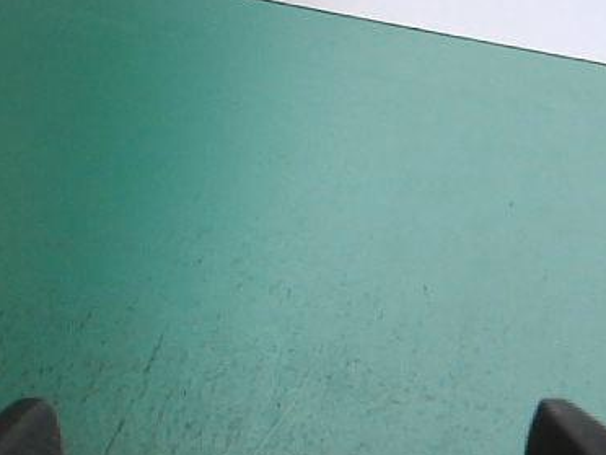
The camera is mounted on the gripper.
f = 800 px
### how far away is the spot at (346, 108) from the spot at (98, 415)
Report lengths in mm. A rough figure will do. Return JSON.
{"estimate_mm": 270}

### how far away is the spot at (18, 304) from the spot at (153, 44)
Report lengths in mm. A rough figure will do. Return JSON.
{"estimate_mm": 224}

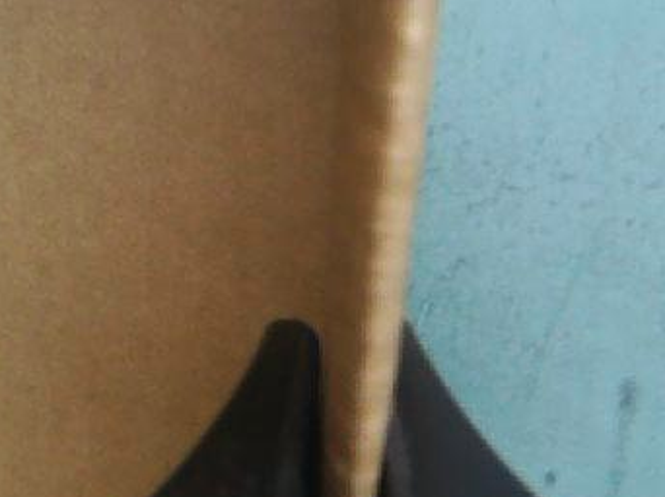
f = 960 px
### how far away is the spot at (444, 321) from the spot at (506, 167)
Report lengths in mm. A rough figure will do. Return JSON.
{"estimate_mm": 60}

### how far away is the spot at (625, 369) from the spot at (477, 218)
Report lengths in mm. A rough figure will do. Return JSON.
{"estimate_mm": 70}

